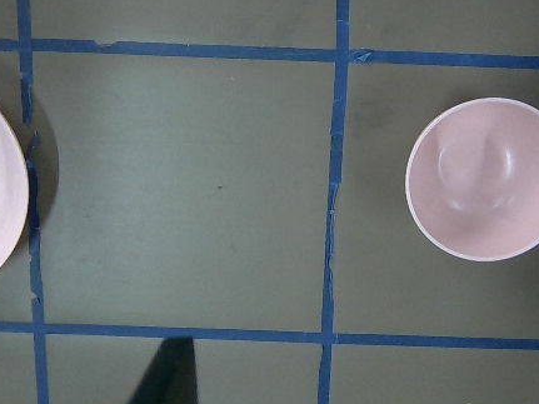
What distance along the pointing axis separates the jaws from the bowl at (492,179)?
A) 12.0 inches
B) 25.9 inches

A

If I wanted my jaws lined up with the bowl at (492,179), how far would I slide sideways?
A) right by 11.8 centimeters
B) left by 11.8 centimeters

A

